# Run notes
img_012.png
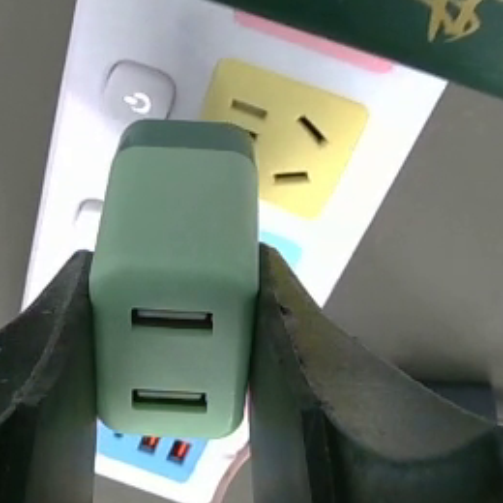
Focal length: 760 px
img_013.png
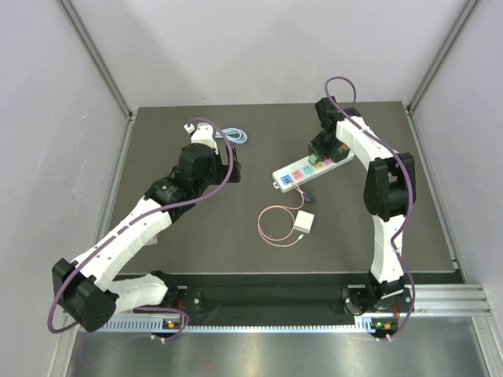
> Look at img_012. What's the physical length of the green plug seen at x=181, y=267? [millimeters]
approximately 56 millimeters
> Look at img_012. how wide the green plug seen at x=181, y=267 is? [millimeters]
approximately 26 millimeters
